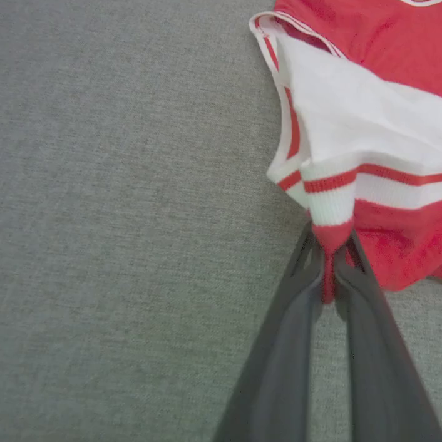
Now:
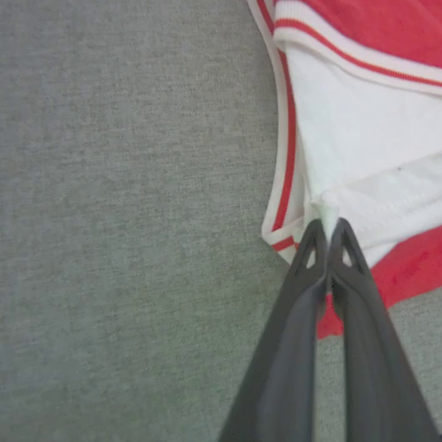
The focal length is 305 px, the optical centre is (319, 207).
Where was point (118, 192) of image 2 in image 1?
[146, 383]
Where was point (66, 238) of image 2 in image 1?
[82, 422]
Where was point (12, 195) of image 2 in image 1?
[49, 359]
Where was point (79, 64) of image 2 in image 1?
[155, 232]
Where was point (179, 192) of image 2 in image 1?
[204, 399]
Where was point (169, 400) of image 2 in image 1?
out of view
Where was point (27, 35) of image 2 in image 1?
[119, 191]
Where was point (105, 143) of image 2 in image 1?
[151, 325]
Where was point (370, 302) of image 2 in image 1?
on the gripper
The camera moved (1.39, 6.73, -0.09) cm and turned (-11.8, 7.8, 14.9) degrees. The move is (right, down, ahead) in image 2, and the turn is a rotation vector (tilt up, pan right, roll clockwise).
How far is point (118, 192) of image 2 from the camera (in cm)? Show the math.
In image 1: (146, 383)
Lens distortion: too large to triangulate
Estimated depth ≈ 12.0 cm
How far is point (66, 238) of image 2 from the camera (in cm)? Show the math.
In image 1: (82, 422)
Lens distortion: too large to triangulate
Estimated depth ≈ 11.2 cm
